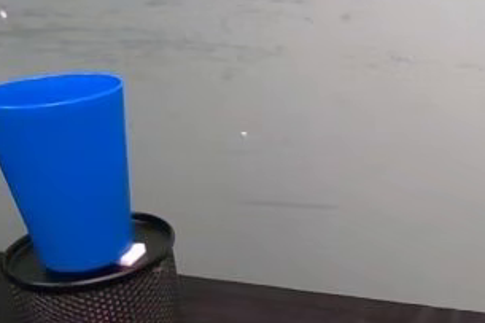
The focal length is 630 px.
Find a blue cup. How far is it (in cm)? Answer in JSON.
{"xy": [54, 126], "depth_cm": 25.1}
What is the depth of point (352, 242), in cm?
79.6
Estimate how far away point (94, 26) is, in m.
0.774
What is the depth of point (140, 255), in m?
0.306
